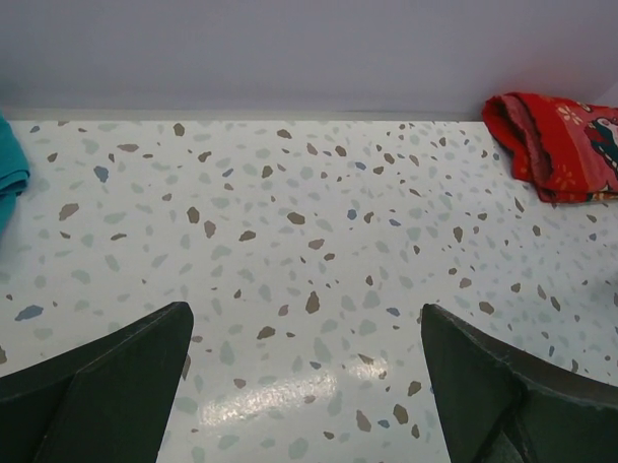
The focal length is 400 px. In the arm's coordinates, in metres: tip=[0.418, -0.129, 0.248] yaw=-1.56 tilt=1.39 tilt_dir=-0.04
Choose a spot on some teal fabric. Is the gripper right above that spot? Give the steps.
Teal fabric: pixel (12, 170)
Going straight down, the gripper lands at: (241, 408)
Offset right in the picture ≈ -0.232 m
Offset up in the picture ≈ 0.192 m
Picture right, in the arm's axes = (cos(yaw), sin(yaw)) = (cos(-1.56), sin(-1.56)) = (0.011, -1.000)
Picture up, in the arm's axes = (-sin(yaw), cos(yaw)) = (1.000, 0.011)
Move = offset right * picture right + offset up * picture up = -0.232 * (0.011, -1.000) + 0.192 * (1.000, 0.011) = (0.189, 0.234) m
Goal = tip + move = (0.418, -0.129) + (0.189, 0.234) = (0.607, 0.105) m
Distance to move = sqrt(0.189^2 + 0.234^2) = 0.301 m
Lined up (within 0.02 m)? 0.301 >= 0.02, so no
